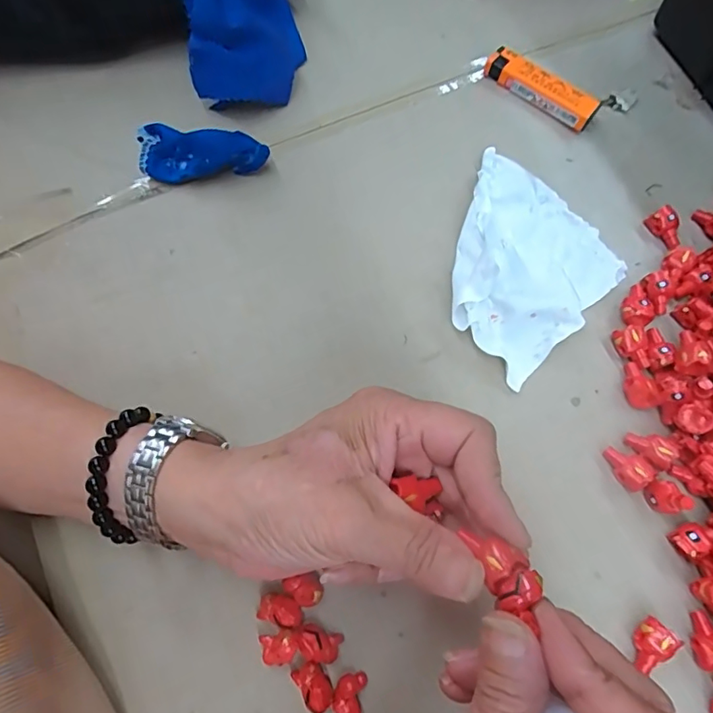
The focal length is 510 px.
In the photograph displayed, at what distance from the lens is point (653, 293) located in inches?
12.09

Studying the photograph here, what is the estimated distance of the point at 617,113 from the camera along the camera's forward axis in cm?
35.9

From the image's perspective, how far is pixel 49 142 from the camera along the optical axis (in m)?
0.338

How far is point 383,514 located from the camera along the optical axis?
0.601 feet

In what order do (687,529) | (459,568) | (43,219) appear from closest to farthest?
(459,568) < (687,529) < (43,219)

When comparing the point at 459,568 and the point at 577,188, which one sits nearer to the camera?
the point at 459,568

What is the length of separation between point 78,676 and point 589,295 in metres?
0.328

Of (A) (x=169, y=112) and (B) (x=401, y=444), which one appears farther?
(A) (x=169, y=112)

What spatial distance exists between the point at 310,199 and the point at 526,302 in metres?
0.146

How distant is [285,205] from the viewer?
0.322 metres

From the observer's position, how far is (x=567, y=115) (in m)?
0.346

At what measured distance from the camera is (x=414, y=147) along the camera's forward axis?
1.102 feet

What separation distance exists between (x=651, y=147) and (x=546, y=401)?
8.00 inches

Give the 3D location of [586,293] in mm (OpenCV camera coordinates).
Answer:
(138, -38, 309)

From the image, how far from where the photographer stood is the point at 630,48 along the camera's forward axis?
1.250 ft

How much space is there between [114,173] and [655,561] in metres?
0.383

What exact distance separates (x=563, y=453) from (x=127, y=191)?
30.6 centimetres

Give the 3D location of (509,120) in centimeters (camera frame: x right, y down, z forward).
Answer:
(10.5, -16.1, 35.1)

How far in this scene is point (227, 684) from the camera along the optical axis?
244mm

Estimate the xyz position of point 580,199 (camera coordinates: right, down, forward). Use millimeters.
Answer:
(146, -102, 335)

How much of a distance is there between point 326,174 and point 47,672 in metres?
0.294

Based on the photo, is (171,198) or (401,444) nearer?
(401,444)

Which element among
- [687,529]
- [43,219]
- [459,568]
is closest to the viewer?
[459,568]
